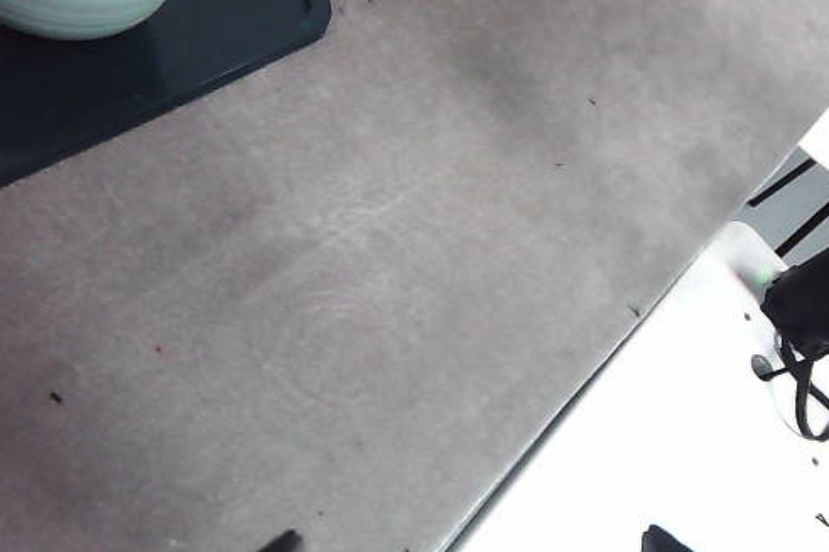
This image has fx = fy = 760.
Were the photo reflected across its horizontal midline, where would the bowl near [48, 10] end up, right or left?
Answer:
Left.
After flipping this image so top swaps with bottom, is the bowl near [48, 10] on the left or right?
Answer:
Left.
